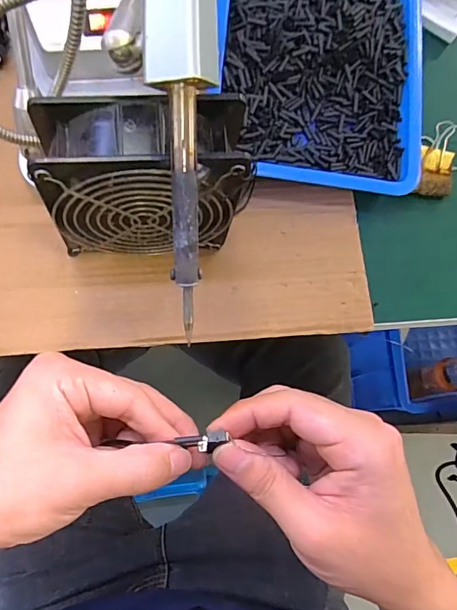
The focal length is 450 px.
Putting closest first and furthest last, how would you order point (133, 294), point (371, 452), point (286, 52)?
point (371, 452) < point (133, 294) < point (286, 52)

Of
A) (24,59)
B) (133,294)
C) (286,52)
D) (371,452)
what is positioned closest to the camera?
(371,452)

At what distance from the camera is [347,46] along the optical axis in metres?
0.40

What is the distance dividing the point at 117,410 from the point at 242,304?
157 millimetres

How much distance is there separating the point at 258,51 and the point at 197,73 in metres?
0.20

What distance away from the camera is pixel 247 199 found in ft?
1.23

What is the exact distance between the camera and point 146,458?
0.676 ft

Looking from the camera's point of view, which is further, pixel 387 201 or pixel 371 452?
pixel 387 201

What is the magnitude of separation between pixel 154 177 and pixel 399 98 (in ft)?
0.83

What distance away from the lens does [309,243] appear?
1.232ft

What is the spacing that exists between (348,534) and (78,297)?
0.788 feet

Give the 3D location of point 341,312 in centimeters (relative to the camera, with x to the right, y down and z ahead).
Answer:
(8.7, 0.9, 36.2)

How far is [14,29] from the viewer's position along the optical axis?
269 millimetres

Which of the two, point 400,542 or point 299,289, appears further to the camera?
point 299,289

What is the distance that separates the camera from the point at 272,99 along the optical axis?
38.2 cm

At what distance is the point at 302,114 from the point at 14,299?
276 millimetres

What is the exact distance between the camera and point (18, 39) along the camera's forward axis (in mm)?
272

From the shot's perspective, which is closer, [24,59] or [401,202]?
[24,59]

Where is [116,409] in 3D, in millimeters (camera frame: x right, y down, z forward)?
(-58, 55, 220)

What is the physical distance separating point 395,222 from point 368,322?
102mm

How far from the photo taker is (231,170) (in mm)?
255

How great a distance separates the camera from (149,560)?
424 mm

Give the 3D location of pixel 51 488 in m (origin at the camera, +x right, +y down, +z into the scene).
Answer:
(-0.078, 0.081, 0.181)
